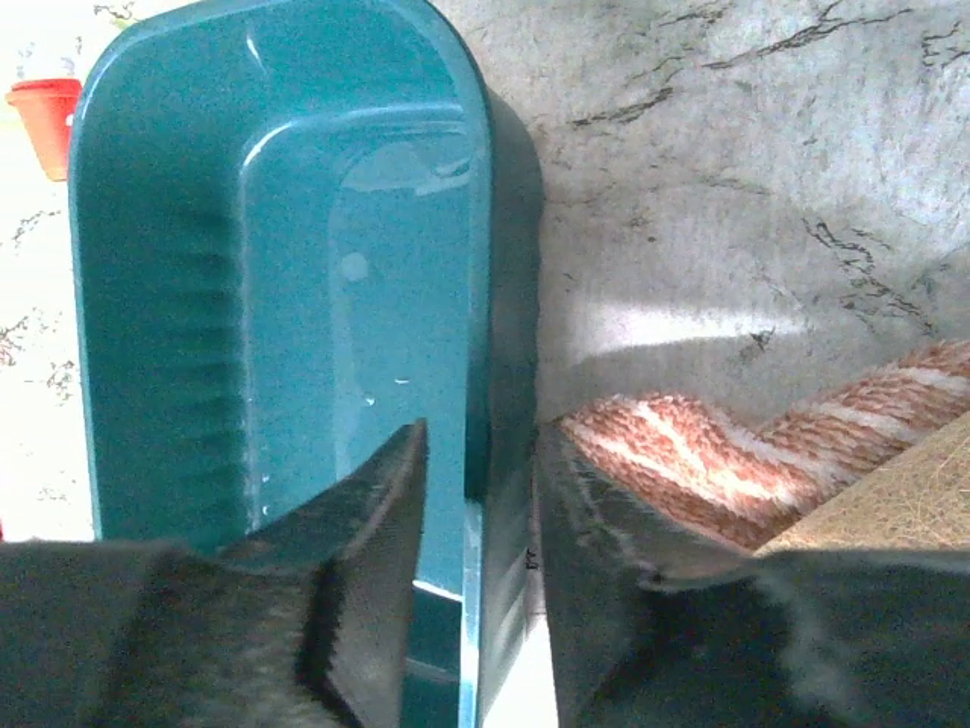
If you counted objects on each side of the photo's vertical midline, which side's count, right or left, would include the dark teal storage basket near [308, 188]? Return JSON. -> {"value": "left"}
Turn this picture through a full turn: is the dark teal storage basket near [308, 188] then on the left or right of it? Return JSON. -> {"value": "left"}
